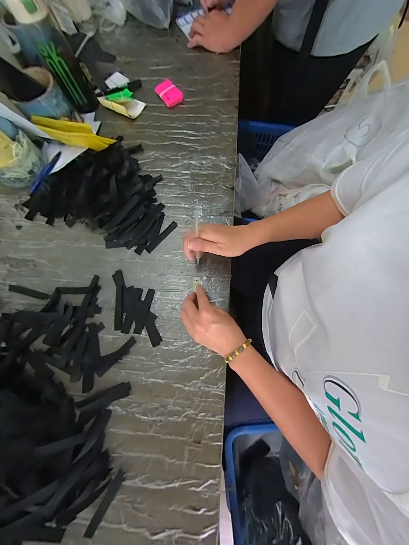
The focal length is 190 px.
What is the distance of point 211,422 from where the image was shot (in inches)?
13.33

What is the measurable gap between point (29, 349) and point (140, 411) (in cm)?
25.6

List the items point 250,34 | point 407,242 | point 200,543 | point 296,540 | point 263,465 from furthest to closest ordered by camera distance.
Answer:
point 263,465
point 250,34
point 296,540
point 200,543
point 407,242

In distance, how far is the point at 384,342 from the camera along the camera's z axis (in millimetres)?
157

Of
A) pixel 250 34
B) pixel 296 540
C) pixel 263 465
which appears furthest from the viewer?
pixel 263 465

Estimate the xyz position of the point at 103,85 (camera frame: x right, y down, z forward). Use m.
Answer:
(-0.268, -0.498, 0.513)

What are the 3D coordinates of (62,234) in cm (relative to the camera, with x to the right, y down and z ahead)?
(-32.7, -8.8, 44.6)

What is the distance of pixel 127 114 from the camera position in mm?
504

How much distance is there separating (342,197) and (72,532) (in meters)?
0.686

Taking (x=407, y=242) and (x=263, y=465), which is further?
(x=263, y=465)

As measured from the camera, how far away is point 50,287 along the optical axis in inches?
16.35

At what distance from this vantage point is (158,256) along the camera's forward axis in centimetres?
42.4

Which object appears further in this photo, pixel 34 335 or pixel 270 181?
pixel 270 181

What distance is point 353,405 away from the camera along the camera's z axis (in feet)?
0.527

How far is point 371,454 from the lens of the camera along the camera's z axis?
14.9 cm

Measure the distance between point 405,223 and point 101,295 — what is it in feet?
1.532

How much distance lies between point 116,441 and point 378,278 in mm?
457

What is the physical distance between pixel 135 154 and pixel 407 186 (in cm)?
52.2

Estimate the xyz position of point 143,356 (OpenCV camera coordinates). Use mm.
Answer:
(-117, 161, 372)

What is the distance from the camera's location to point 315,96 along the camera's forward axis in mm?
688

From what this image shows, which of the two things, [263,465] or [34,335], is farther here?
[263,465]

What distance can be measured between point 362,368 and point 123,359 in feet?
1.201

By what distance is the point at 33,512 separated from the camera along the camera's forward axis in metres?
0.297
